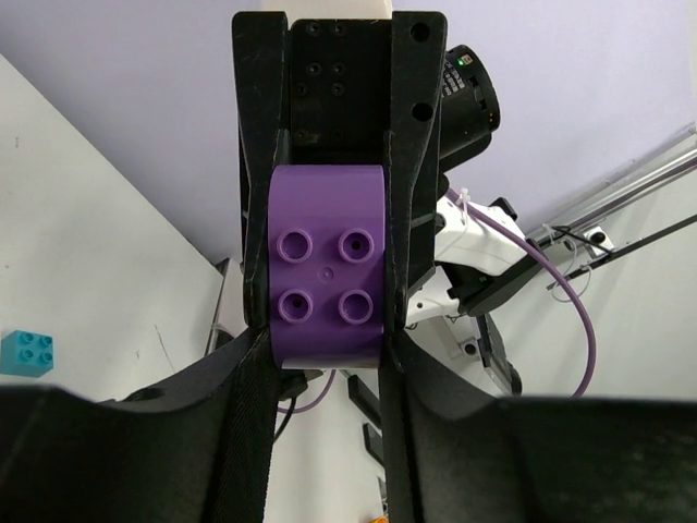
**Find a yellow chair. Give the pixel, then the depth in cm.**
The camera can't see the yellow chair from here.

**Find the cyan brick. Give the pixel, then the depth in cm.**
(26, 352), 35.4 cm

**How far away does point (481, 250) sit from the point where this was shot (cm)?**
43.7 cm

**Where in the image can you see the purple brick?**
(327, 263)

